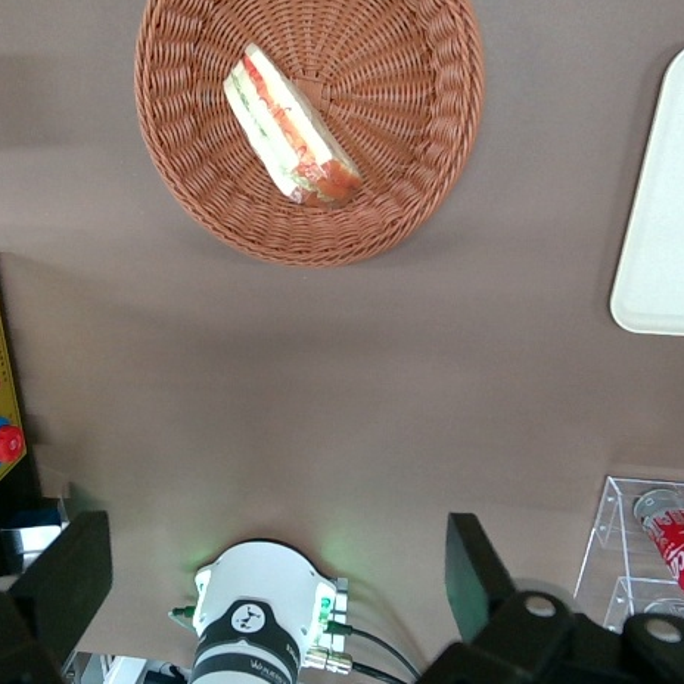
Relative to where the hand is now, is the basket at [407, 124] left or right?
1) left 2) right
2
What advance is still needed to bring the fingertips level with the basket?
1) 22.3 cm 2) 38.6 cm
2
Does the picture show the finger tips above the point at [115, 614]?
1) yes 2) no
1
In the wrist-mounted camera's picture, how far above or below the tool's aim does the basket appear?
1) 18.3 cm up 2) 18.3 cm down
1
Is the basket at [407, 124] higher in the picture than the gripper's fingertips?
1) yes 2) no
1
